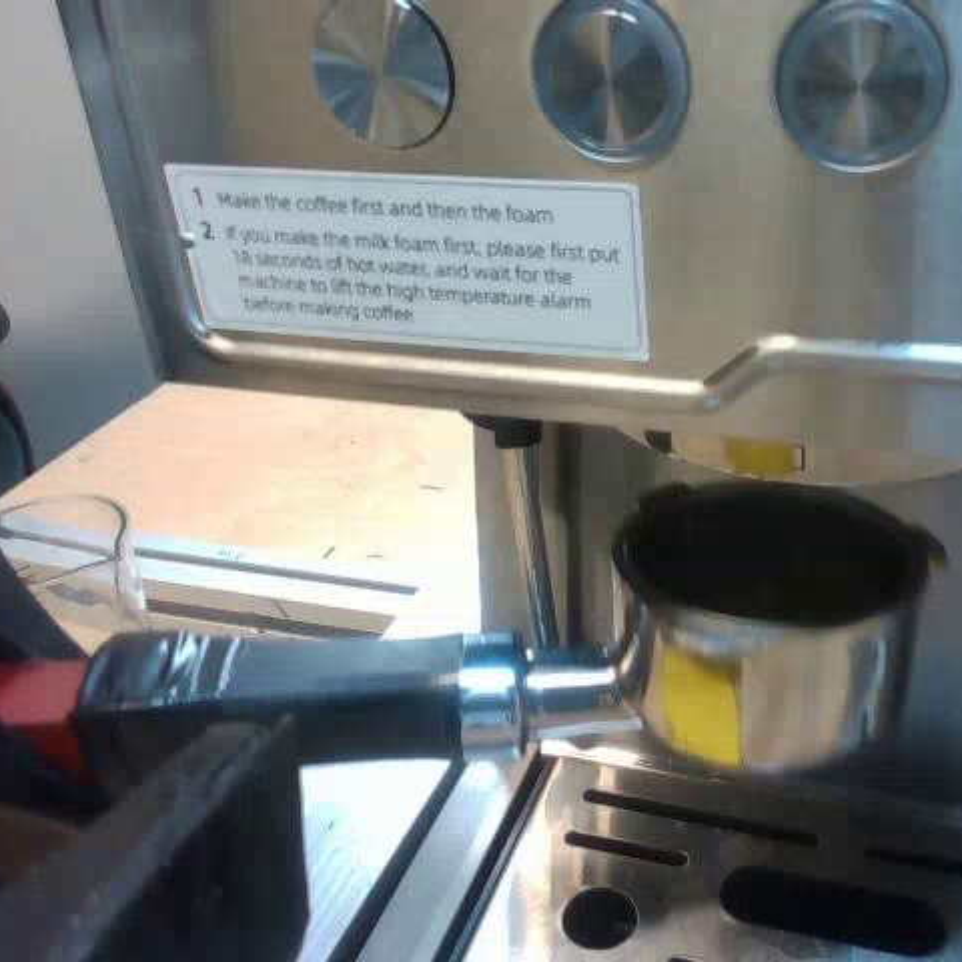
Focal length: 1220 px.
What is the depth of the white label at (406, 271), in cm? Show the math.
Real size ≈ 2.4 cm
Endpoints: (404, 341), (411, 177)
Size in pixels = √((411 − 404)² + (341 − 177)²) = 164 px
Depth = focal length × real size ÷ size in pixels = 1220 × 2.4 ÷ 164 = 17.9 cm
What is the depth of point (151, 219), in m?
0.179
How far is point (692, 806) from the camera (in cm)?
34.2
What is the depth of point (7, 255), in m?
1.127
